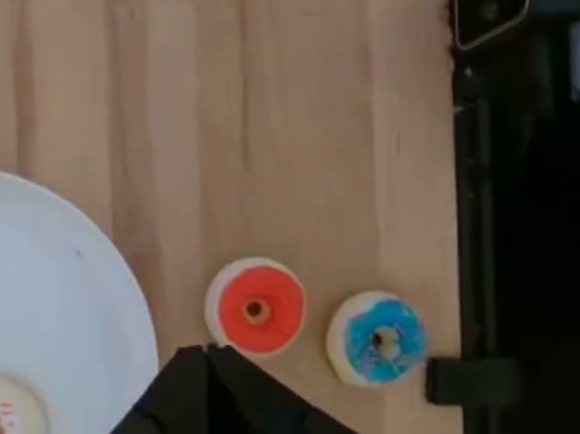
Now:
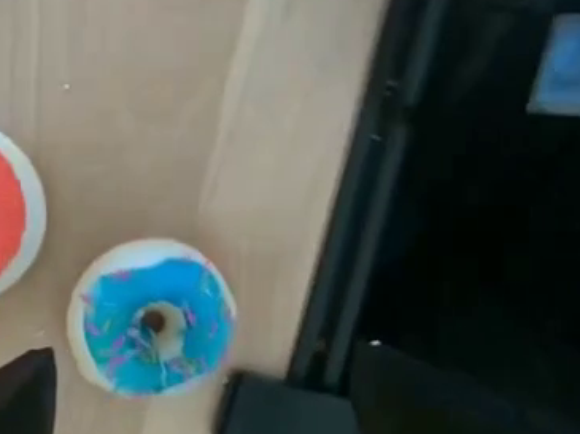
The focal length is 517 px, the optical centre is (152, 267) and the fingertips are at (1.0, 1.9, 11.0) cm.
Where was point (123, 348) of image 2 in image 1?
[368, 358]
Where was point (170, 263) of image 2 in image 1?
[380, 304]
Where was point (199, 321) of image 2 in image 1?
[406, 333]
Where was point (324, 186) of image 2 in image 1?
[450, 233]
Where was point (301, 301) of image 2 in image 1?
[457, 309]
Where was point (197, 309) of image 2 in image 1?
[404, 326]
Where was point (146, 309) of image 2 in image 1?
[373, 332]
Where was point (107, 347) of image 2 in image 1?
[359, 359]
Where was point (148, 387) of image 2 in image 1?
[389, 376]
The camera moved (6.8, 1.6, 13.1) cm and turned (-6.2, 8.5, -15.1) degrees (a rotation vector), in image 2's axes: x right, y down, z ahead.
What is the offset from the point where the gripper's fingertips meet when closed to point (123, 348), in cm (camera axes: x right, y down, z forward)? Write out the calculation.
In image 1: (368, 358)
Lens distortion: small
Corrected for the turn = (368, 358) rotated by (6.2, -8.5, 15.1) degrees = (259, 339)
Shift in x = 259 - 123 = 136 px
Pixels from centre = 259 - 152 = 107 px
Depth = (focal length * move right - pixels from centre * move ahead) / shift = (517 * 6.8 - 107 * 13.1) / 136 = (3515.6 - 1401.7) / 136 = 2113.9 / 136 = 15.5 cm
Right of the camera = (x - centre x) * depth / focal length = (123 - 152) * 15.5 / 517 = -0.9 cm
Down from the camera = (y - centre y) * depth / focal length = (348 - 267) * 15.5 / 517 = 2.4 cm
From the fingertips = (right, down, depth) - fingertips = (-0.9, 2.4, 15.5) - (1.0, 1.9, 11.0) = (-1.9, 0.5, 4.5) cm
Between the fingers? no
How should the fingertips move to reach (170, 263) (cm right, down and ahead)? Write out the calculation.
In image 1: (380, 304)
Lens distortion: small
Corrected for the turn = (380, 304) rotated by (6.2, -8.5, 15.1) degrees = (284, 293)
Shift in x = 284 - 170 = 114 px
Pixels from centre = 284 - 152 = 132 px
Depth = (focal length * move right - pixels from centre * move ahead) / shift = (517 * 6.8 - 132 * 13.1) / 114 = (3515.6 - 1729.2) / 114 = 1786.4 / 114 = 15.7 cm
Right of the camera = (x - centre x) * depth / focal length = (170 - 152) * 15.7 / 517 = 0.5 cm
Down from the camera = (y - centre y) * depth / focal length = (263 - 267) * 15.7 / 517 = -0.1 cm
From the fingertips = (right, down, depth) - fingertips = (0.5, -0.1, 15.7) - (1.0, 1.9, 11.0) = (-0.5, -2.0, 4.7) cm
Between the fingers? no
